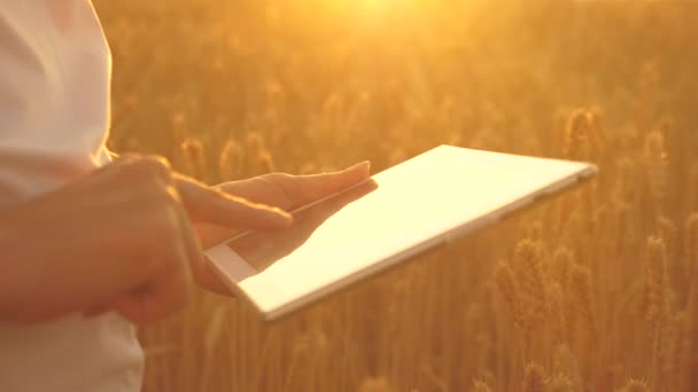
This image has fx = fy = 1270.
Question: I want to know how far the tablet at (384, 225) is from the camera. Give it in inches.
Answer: Roughly 30.5 inches.

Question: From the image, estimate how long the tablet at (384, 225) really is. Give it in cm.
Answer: Roughly 23.5 centimeters.

